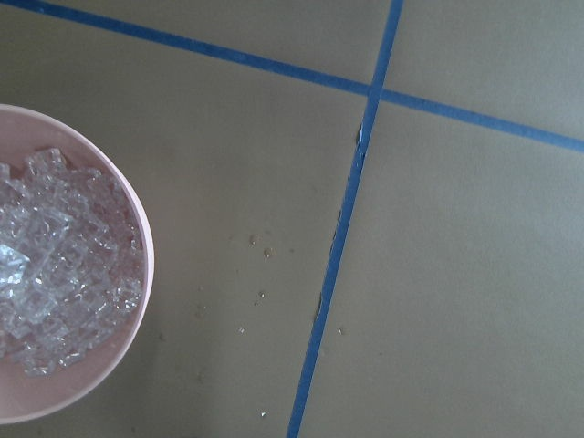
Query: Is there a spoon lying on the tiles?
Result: No, there isn't.
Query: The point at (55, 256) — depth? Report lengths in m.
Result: 0.319m
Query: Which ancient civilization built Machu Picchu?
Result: Machu Picchu was built by the Inca.
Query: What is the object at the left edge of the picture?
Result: It's a round pink bowl-like container holding clear, glassy-looking pieces.
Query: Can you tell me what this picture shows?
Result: A round pink container filled with clear, shiny pieces sits on a greyish-beige tiled surface with blue grout lines and a few small drops on it.
